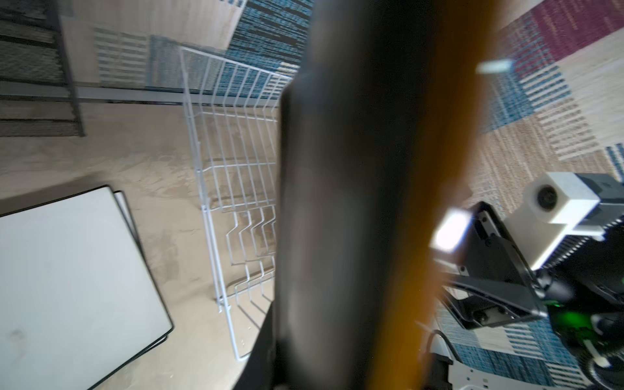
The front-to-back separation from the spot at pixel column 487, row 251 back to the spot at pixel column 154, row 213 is 139 mm.
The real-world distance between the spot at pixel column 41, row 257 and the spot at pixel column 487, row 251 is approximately 515 mm.
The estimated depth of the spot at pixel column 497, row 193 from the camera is 612 mm.
